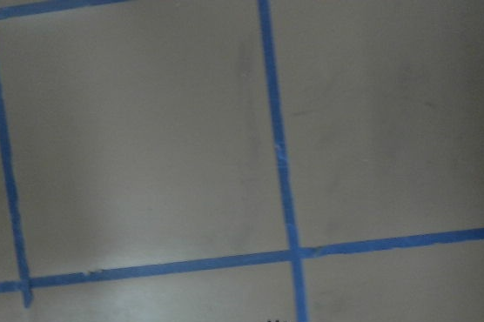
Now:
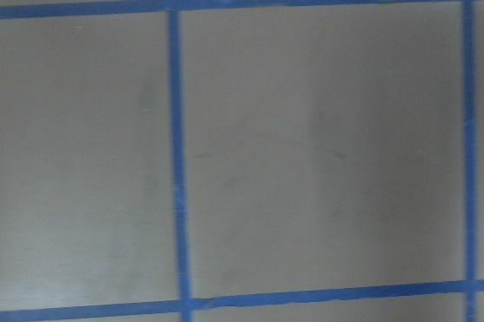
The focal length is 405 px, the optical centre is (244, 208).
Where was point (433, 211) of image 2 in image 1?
out of view
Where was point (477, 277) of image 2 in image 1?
out of view
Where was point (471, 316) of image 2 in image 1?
out of view
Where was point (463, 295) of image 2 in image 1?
out of view
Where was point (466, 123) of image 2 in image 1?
out of view
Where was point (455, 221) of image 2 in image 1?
out of view
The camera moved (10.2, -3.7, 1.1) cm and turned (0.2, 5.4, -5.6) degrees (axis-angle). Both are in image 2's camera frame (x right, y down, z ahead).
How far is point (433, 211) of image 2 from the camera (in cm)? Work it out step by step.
Same point in image 1: out of view, so can't triangulate
Estimated depth ≈ 33.6 cm
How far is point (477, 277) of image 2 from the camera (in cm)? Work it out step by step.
Same point in image 1: out of view, so can't triangulate
Estimated depth ≈ 34.1 cm
